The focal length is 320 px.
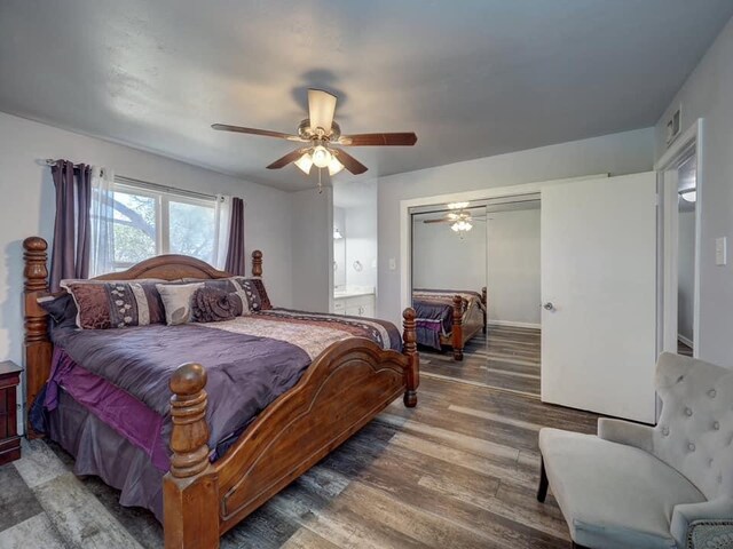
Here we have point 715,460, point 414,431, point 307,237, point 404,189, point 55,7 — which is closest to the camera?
point 715,460

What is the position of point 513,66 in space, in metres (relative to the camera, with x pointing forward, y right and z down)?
(1.85, 0.86, -1.21)

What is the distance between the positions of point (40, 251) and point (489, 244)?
438 centimetres

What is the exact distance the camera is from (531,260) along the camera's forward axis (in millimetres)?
3842

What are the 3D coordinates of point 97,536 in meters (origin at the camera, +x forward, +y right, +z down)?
(1.46, -1.24, 1.21)

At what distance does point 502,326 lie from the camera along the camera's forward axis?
4117 mm

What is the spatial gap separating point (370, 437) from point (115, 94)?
2976 mm

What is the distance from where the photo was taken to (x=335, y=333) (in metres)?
2.24

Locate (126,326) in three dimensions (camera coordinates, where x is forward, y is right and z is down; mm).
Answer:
(2459, -1865, 405)

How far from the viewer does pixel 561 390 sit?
9.31ft

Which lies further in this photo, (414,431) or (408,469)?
(414,431)

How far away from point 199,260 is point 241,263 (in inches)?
18.5

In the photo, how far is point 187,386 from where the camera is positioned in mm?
1136

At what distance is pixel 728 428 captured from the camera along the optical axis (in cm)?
115

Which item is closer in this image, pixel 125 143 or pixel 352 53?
pixel 352 53

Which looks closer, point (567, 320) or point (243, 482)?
point (243, 482)

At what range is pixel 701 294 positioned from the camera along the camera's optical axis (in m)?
1.82

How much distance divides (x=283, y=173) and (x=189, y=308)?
1.96 metres

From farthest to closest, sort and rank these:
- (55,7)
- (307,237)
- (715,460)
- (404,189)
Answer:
(307,237) → (404,189) → (55,7) → (715,460)

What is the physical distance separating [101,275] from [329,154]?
2352 millimetres

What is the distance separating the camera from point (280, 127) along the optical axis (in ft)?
8.41

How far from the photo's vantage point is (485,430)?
2.42 m

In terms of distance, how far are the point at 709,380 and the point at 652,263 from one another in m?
1.54
